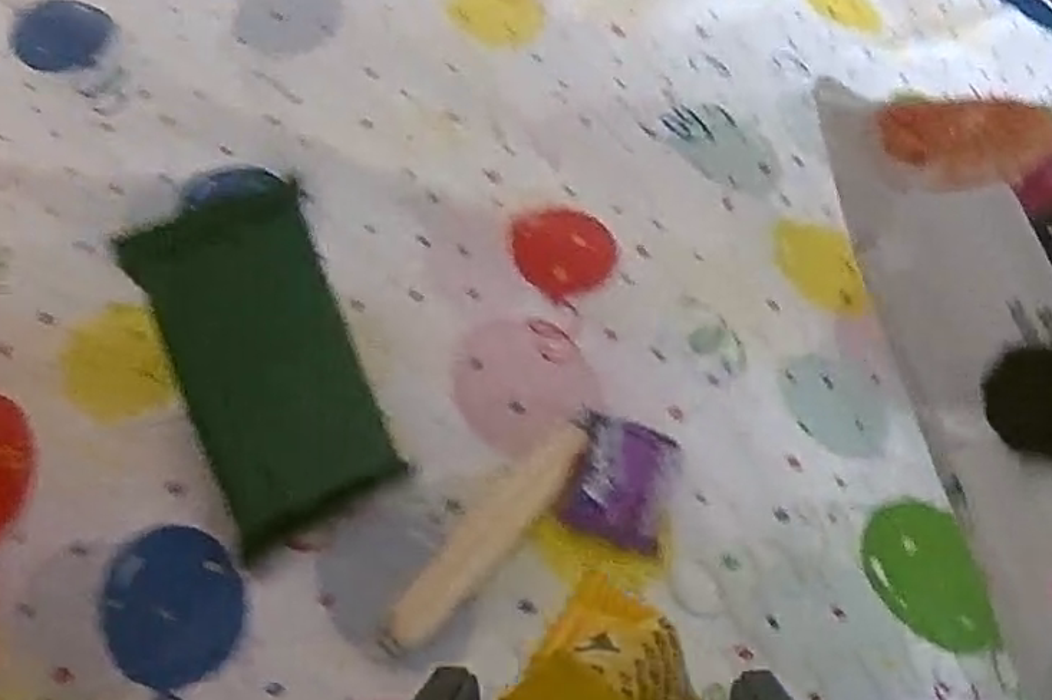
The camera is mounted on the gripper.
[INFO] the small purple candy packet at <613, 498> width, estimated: 2.4 centimeters.
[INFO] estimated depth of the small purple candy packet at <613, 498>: 28.2 centimeters.
